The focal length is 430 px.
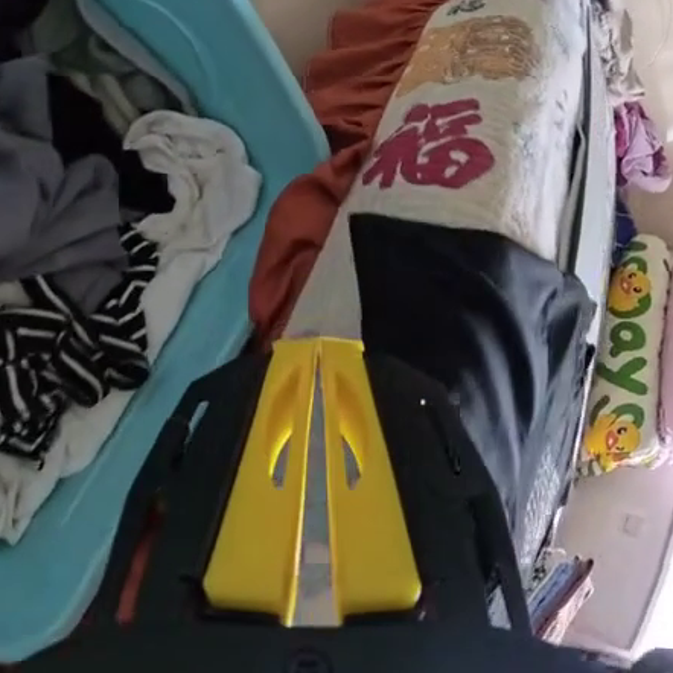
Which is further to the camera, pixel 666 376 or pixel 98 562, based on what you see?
pixel 666 376

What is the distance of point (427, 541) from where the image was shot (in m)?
0.069

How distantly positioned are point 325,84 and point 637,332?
166.6 cm

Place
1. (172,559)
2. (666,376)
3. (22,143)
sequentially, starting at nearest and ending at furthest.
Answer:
(172,559)
(22,143)
(666,376)

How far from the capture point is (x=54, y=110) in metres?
0.371

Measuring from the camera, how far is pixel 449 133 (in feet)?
1.315

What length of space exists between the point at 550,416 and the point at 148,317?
1.454 feet

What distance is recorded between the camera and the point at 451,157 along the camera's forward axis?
0.385 meters

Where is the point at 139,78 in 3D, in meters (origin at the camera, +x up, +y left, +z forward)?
(0.287, 0.216, 0.392)

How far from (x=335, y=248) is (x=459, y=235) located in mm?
119

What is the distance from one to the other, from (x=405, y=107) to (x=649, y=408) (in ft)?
5.332

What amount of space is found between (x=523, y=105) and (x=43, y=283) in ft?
1.751

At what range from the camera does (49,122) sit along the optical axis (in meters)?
0.306

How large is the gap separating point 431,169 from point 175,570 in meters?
0.397

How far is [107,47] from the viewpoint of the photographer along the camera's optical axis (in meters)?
0.355

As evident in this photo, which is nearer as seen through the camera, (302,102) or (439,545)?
(439,545)

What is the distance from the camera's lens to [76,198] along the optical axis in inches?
13.87

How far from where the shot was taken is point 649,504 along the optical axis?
186.1 cm

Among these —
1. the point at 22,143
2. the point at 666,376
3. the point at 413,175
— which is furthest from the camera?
the point at 666,376

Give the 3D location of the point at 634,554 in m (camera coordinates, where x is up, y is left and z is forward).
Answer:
(-1.165, -1.610, 1.806)

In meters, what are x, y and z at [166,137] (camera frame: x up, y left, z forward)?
(0.232, 0.196, 0.444)

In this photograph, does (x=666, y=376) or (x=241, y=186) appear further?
(x=666, y=376)

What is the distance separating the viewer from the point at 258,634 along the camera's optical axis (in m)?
0.051
